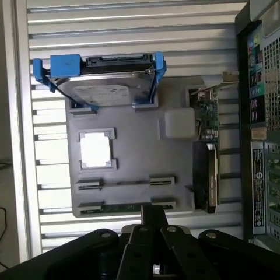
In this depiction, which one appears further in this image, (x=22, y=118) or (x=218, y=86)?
(x=22, y=118)

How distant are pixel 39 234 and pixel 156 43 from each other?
36.1 centimetres

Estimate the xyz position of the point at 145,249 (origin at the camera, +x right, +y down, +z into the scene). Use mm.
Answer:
(2, 42, 87)

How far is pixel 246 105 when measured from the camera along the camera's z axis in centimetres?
34.9

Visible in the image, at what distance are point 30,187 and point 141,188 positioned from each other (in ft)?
0.587

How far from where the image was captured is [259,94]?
0.323m

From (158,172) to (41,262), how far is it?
28.3cm

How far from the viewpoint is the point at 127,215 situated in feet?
1.188

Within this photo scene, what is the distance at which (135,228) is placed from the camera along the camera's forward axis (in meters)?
0.110

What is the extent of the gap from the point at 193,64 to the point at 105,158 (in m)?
0.202

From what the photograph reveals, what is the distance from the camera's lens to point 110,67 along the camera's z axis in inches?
8.14

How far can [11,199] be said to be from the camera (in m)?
1.233

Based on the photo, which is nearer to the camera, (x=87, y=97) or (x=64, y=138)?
(x=87, y=97)

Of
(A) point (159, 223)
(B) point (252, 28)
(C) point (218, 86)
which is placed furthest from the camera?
(B) point (252, 28)

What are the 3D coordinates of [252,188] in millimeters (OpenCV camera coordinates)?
(172, 74, 351)

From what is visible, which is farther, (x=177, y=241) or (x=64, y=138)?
(x=64, y=138)

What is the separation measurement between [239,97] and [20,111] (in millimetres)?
345

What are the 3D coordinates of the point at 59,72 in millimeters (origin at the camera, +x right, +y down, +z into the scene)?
(-70, -59, 200)

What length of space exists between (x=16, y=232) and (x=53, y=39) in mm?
1225

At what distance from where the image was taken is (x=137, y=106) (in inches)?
12.63

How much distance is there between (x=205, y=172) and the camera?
29.2cm

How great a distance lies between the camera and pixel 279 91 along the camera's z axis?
0.921 ft

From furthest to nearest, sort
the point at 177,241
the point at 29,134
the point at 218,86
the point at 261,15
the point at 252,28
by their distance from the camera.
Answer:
the point at 29,134
the point at 252,28
the point at 261,15
the point at 218,86
the point at 177,241
